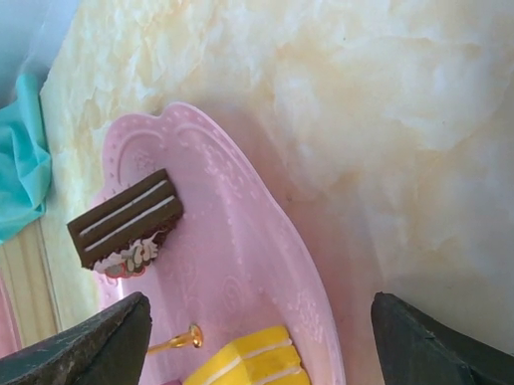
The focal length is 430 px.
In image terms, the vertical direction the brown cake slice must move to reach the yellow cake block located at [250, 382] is down.
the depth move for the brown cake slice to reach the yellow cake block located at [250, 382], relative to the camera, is closer
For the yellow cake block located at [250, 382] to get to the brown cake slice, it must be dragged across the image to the left.
